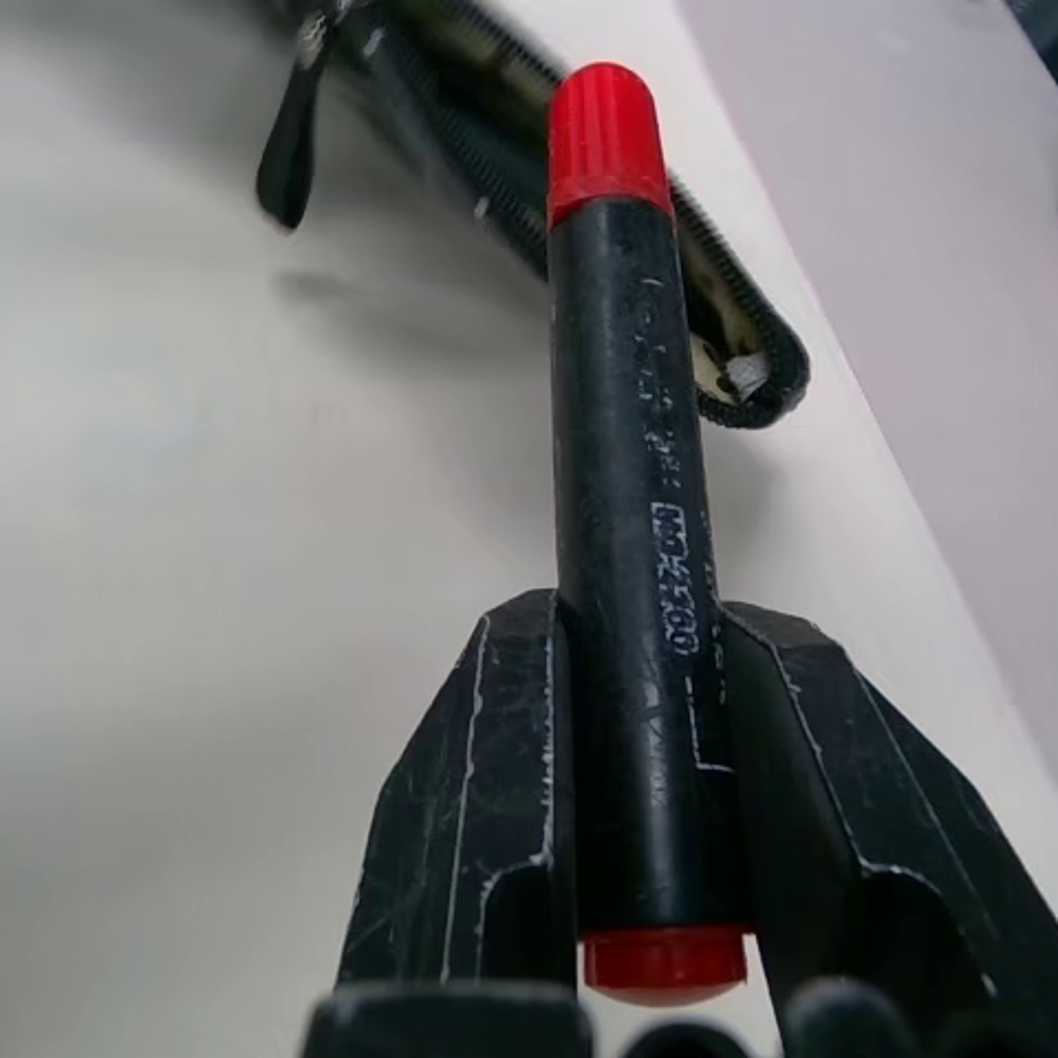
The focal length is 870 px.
Determine the physical width of the red marker. -> ~0.7 inches
When you look at this picture and think about how far things are from the camera, which would you say is nearer, the red marker or the pull strap? -> the red marker
